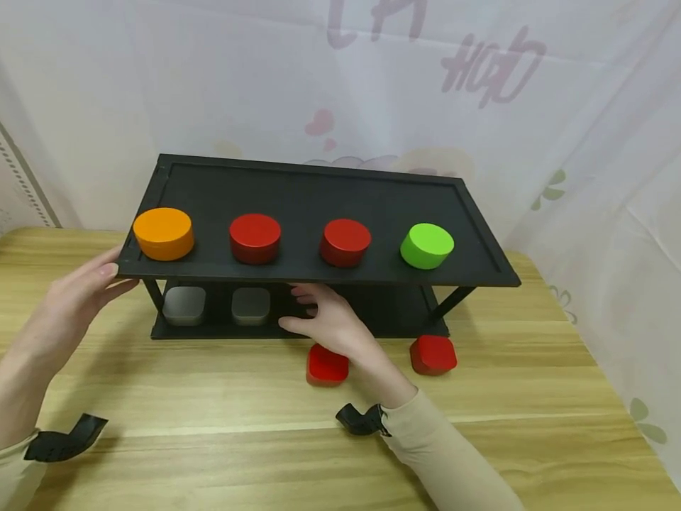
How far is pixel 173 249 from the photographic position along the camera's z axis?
0.319m

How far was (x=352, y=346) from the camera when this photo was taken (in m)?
0.379

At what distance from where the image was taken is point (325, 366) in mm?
439

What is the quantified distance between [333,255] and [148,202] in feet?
0.752

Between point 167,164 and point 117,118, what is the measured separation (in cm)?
8.3

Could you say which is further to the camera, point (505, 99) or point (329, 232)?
point (505, 99)

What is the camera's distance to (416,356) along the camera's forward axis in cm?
50.8

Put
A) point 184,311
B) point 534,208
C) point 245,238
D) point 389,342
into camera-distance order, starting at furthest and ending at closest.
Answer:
point 534,208, point 389,342, point 184,311, point 245,238

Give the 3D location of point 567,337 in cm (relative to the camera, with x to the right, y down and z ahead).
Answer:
(40.8, 16.4, 63.0)

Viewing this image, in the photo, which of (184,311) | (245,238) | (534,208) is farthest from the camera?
(534,208)

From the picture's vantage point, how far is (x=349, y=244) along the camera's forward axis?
358 mm

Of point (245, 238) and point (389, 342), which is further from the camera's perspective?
point (389, 342)

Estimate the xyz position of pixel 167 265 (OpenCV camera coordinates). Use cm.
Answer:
(-18.4, 1.1, 33.8)

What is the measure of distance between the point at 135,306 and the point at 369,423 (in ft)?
1.238

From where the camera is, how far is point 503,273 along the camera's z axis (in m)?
0.440

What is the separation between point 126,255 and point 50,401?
0.241m

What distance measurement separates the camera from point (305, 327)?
0.410m

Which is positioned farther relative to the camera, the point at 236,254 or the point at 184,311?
the point at 184,311

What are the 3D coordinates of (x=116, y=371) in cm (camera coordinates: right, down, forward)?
(-29.4, 16.9, 41.5)

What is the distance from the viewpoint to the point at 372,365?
0.373 meters

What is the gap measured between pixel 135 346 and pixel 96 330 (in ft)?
0.213

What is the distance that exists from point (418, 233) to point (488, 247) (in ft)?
0.413

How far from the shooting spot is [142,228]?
312mm
